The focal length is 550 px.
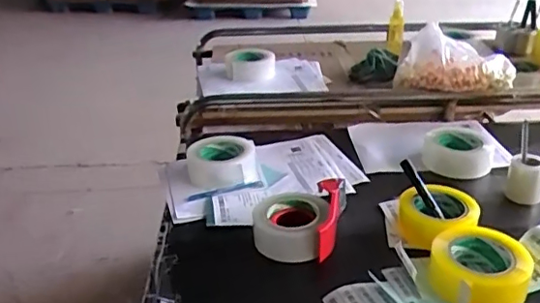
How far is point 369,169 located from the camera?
3.432ft

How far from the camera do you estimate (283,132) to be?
1270 mm

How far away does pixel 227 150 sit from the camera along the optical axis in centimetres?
104.4

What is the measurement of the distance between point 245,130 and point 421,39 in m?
0.439

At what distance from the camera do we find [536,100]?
3.999 ft

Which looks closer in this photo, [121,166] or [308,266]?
[308,266]

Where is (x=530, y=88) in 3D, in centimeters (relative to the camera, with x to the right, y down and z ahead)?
(57.6, -13.9, 121.5)

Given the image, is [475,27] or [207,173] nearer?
[207,173]

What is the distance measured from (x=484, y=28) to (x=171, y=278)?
47.16 inches

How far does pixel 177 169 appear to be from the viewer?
3.352 ft

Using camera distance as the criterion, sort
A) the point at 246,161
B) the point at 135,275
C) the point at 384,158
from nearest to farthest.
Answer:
the point at 246,161 < the point at 384,158 < the point at 135,275

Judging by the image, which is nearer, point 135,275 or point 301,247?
point 301,247

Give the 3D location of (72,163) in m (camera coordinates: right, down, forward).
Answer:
(-1.007, 0.059, 2.791)

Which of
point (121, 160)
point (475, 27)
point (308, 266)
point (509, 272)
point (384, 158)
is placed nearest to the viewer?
point (509, 272)

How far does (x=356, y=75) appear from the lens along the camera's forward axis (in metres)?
1.307

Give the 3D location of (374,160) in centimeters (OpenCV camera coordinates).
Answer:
(20.4, 1.7, 107.6)

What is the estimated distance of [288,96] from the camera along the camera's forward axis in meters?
1.209

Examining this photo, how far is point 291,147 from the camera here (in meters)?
1.083

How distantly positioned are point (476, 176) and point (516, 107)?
1.037 feet

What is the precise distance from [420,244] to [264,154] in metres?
0.390

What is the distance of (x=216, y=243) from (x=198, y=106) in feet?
1.251

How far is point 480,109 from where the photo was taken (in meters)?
1.213

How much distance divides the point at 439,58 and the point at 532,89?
24.3cm
